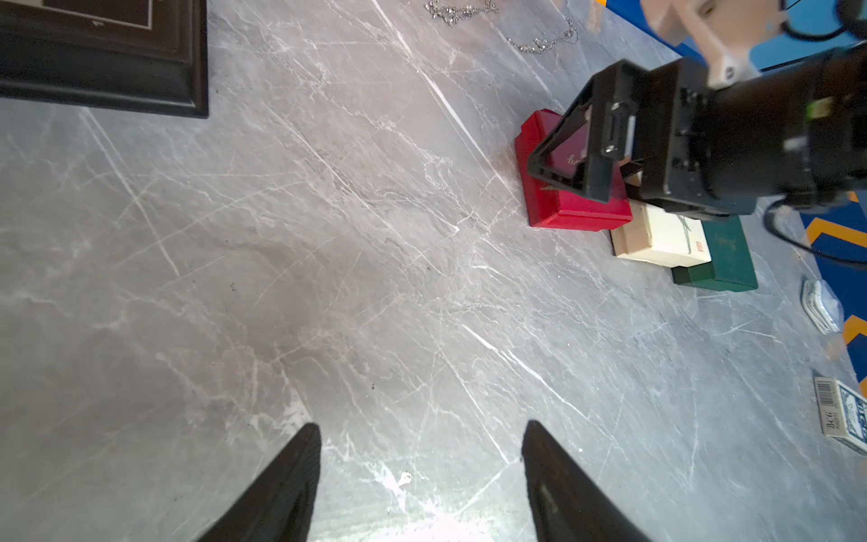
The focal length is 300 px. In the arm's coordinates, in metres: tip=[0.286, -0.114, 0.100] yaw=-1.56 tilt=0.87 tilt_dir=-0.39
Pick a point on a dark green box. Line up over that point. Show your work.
Dark green box: at (729, 272)
Where the gripper would land: (361, 408)
Error right in the picture ≈ 0.350 m
Error up in the picture ≈ 0.103 m
Picture right, in the arm's axes = (cos(yaw), sin(yaw)) = (cos(-1.56), sin(-1.56)) = (0.011, -1.000)
Picture up, in the arm's axes = (-sin(yaw), cos(yaw)) = (1.000, 0.011)
Move = error right · picture right + error up · picture up = 0.350 · (0.011, -1.000) + 0.103 · (1.000, 0.011) = (0.107, -0.349) m
New position = tip + move = (0.286, -0.114) + (0.107, -0.349) = (0.393, -0.463) m
Distance to move = √(0.107² + (-0.349)²) = 0.365 m
Lined up before the move (within 0.02 m)? 0.365 ≥ 0.02, so no
